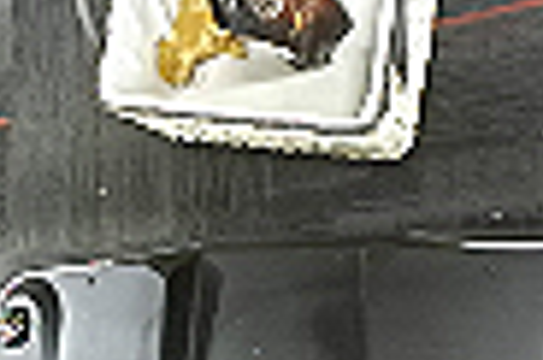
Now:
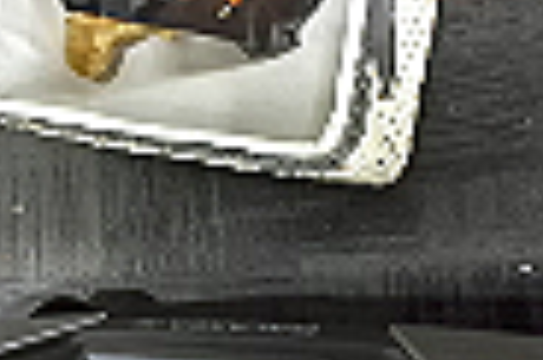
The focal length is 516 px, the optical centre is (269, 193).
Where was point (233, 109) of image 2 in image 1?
[285, 105]
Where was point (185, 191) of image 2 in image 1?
[243, 172]
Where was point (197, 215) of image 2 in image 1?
[253, 190]
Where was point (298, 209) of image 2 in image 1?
[332, 182]
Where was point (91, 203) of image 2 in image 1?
[165, 184]
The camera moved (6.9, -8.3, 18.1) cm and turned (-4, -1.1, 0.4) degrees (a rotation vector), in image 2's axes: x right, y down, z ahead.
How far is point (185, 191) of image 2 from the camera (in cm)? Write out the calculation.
Match in image 1: (243, 172)
Lens distortion: small
Without the rotation = (243, 172) rotated by (4, 1.1, -0.4) degrees = (253, 136)
Shift in x = 253 - 185 = 68 px
Pixels from centre = 253 - 269 = -16 px
Depth = (focal length × move right - pixels from centre × move ahead) / shift = (516 × 6.9 - (-16) × 18.1) / 68 = (3560.4 - (-289.6)) / 68 = 3850 / 68 = 56.6 cm
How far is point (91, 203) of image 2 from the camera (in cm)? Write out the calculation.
Match in image 1: (165, 184)
Lens distortion: small
Without the rotation = (165, 184) rotated by (4, 1.1, -0.4) degrees = (175, 149)
Shift in x = 175 - 91 = 84 px
Pixels from centre = 175 - 269 = -94 px
Depth = (focal length × move right - pixels from centre × move ahead) / shift = (516 × 6.9 - (-94) × 18.1) / 84 = (3560.4 - (-1701.4)) / 84 = 5261.8 / 84 = 62.6 cm
